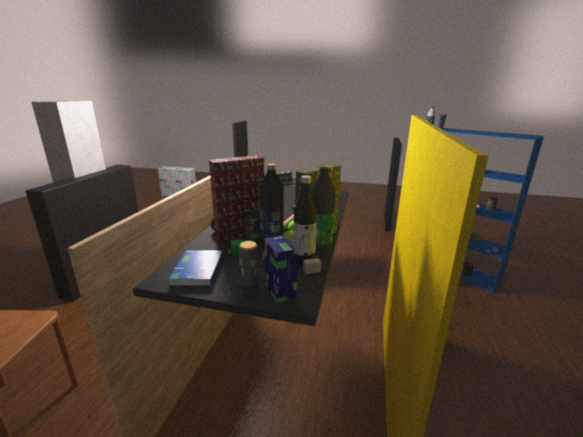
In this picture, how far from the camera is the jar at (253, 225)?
1.2 m
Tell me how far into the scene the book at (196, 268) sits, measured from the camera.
1.0 m
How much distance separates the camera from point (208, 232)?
1.3 m
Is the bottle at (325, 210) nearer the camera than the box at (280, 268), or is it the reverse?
the box
